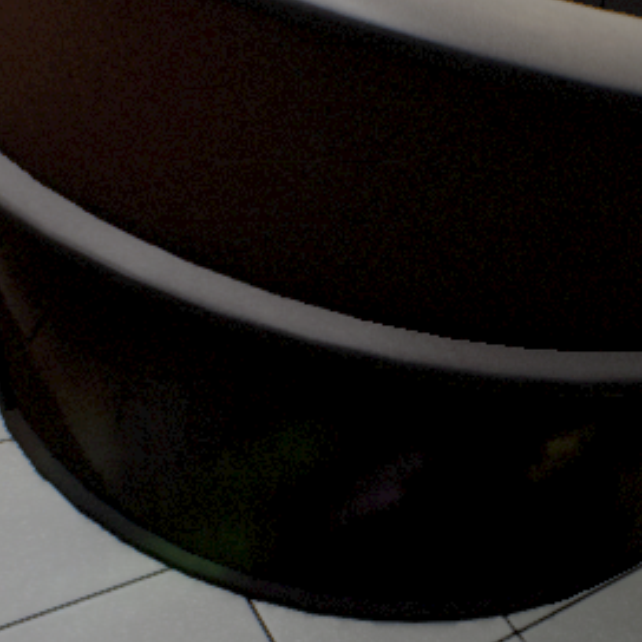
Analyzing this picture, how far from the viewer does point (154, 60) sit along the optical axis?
1.10m

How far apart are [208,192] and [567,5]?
1.87ft

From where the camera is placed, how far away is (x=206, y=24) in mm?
1042

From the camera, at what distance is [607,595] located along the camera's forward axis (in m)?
1.71

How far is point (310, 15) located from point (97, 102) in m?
0.41

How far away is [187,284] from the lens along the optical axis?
1200 mm

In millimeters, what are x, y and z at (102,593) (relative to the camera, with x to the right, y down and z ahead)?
(-443, 579, 1628)

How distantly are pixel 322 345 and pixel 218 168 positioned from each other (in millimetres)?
271

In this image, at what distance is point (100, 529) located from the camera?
69.4 inches

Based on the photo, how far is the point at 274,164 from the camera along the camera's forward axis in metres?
1.09

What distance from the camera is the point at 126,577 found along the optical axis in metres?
1.67

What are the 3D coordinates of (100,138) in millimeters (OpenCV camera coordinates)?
(-288, -238, 1221)

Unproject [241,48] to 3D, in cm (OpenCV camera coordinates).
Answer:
(-8, -31, 104)

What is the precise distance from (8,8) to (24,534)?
1.03 meters

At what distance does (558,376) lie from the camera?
1132mm

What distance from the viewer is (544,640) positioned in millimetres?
1591

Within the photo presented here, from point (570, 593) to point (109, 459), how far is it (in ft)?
3.52
